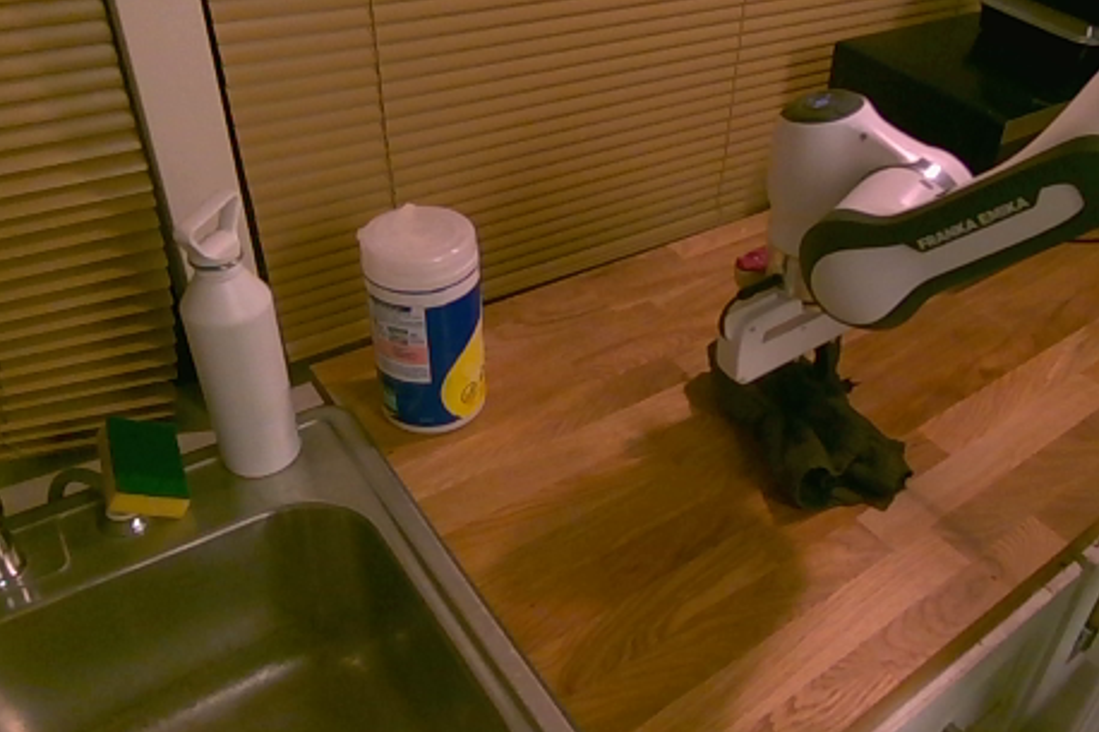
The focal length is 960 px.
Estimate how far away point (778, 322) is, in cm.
87.5
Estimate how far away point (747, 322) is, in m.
0.850
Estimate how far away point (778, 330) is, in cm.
88.0
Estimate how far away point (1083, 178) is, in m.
0.595
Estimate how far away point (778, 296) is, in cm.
86.7
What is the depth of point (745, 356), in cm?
86.8
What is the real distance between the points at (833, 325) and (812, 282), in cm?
20.2
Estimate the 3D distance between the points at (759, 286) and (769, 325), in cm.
3.8
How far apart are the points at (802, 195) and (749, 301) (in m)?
0.115
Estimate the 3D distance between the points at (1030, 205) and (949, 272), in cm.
7.7
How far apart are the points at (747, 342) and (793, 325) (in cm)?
5.4
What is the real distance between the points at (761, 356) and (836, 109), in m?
0.242
